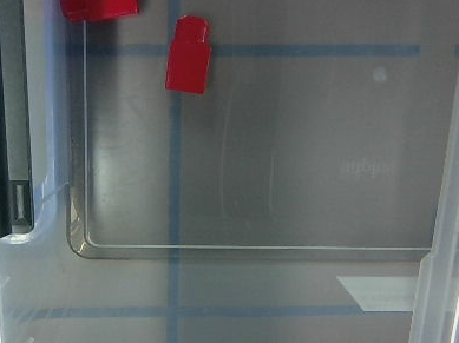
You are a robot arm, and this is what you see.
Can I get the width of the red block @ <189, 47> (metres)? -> It measures about 0.031 metres.
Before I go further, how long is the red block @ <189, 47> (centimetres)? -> I'd guess 5.8 centimetres.
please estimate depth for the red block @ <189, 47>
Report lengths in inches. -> I'd say 16.4 inches.
